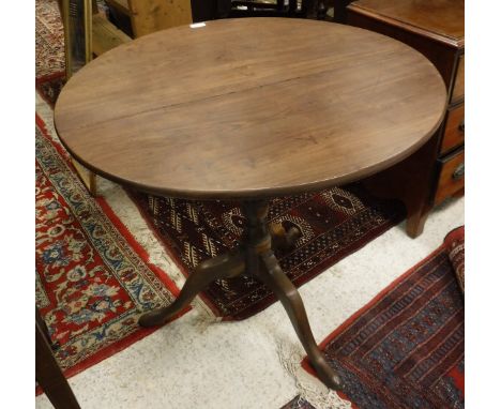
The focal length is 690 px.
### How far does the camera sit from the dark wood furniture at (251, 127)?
Approx. 1.47 meters.

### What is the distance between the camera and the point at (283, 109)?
Approx. 1.51 meters.

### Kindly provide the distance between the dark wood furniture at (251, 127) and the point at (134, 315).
Approx. 0.78 meters.

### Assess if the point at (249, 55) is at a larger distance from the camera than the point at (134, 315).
No.

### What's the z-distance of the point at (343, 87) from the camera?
Approx. 1.57 meters.

